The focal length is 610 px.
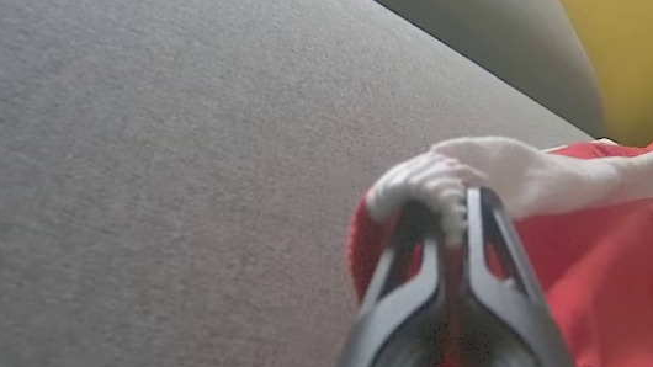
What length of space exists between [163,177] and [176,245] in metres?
0.020

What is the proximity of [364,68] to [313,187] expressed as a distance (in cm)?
8.7

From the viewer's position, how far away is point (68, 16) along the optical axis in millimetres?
187

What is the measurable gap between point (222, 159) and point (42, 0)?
6.9 cm

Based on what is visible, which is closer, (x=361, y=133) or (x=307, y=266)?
(x=307, y=266)

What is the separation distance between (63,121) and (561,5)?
2.299ft

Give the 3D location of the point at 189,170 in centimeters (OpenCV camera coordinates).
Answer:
(-3.7, -0.4, 17.7)

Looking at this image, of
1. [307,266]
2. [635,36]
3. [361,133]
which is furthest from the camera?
[635,36]

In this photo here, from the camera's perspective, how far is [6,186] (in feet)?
0.483

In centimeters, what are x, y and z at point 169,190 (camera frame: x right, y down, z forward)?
(-4.0, 0.1, 17.0)

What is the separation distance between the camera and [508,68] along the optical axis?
584 millimetres

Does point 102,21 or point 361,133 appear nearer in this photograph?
point 102,21

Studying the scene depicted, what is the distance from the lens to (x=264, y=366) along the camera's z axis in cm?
15.4

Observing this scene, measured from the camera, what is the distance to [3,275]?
136 mm

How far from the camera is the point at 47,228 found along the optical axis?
14.7 centimetres

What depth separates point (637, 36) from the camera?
661 mm

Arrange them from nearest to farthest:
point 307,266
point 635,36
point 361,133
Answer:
point 307,266, point 361,133, point 635,36

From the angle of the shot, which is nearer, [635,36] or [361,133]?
[361,133]

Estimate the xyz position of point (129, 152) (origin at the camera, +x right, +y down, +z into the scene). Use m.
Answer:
(-0.050, -0.009, 0.170)

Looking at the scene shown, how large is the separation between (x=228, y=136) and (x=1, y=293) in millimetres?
76

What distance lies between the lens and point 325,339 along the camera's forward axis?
0.169 meters

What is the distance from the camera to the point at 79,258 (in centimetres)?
14.7

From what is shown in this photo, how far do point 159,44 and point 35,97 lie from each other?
4.8 cm
